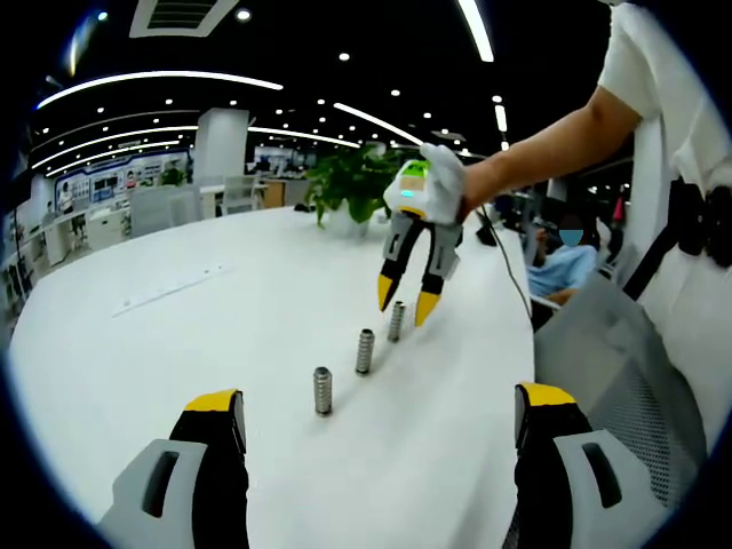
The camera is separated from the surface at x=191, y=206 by 105.2 centimeters.
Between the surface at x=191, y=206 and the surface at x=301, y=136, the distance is 538.6 centimeters.
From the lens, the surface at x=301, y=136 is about 526.3 centimeters away.
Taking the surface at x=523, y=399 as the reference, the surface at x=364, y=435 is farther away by 10.6 centimeters.
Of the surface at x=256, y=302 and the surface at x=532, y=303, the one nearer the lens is the surface at x=256, y=302.
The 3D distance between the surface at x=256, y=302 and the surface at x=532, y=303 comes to 109.4 centimeters.
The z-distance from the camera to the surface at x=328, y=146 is 553.1 centimeters.
